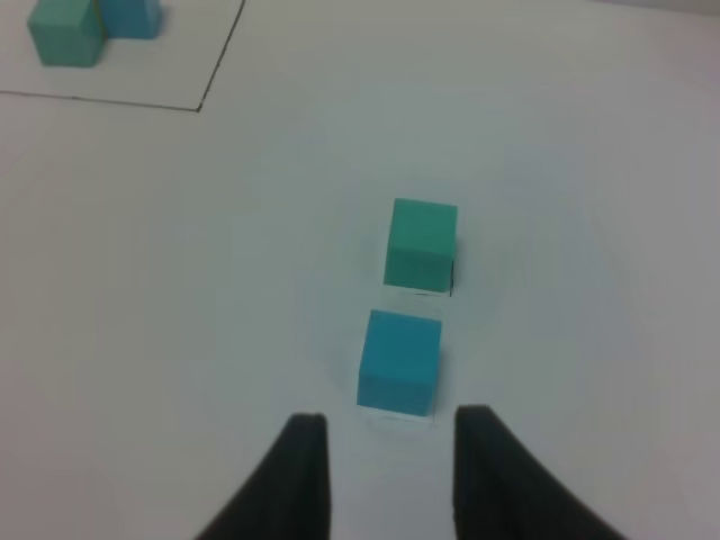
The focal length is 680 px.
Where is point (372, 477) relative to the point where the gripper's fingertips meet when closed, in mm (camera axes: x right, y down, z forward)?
(3, 80, 245)

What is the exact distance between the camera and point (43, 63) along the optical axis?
0.572 meters

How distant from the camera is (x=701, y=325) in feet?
1.438

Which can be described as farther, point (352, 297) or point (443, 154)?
point (443, 154)

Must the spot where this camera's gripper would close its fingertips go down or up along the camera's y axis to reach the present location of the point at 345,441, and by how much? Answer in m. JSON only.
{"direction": "down", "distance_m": 0.064}

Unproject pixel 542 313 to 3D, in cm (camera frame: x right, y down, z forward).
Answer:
(11.5, 2.7, 43.7)

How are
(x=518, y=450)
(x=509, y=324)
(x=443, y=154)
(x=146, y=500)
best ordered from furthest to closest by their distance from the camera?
(x=443, y=154) > (x=509, y=324) > (x=146, y=500) > (x=518, y=450)

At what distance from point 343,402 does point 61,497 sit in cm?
15.3

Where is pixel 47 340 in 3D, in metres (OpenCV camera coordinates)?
(-0.185, 0.041, 0.408)

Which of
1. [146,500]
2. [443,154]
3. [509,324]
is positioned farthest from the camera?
[443,154]

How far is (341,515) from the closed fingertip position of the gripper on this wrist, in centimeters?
25.2

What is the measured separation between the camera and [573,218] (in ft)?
1.609

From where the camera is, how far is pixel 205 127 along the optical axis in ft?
1.746

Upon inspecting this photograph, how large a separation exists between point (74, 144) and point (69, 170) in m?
0.028

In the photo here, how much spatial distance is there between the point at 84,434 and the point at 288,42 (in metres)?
0.382

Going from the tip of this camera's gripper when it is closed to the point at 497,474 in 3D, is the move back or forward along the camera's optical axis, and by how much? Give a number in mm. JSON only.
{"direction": "back", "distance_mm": 28}

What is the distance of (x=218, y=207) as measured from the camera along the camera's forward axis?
1.578ft

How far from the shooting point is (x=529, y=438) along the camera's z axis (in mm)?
384

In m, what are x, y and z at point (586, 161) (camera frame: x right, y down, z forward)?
(0.172, -0.084, 0.529)

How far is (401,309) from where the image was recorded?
0.434m

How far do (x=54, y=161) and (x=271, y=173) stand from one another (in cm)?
15.6

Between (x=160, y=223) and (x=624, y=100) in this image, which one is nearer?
(x=160, y=223)

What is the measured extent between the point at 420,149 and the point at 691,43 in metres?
0.302

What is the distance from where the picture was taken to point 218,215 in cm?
47.6

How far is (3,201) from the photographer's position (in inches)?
18.64

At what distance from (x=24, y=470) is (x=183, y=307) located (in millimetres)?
124

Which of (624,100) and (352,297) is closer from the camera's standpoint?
(352,297)
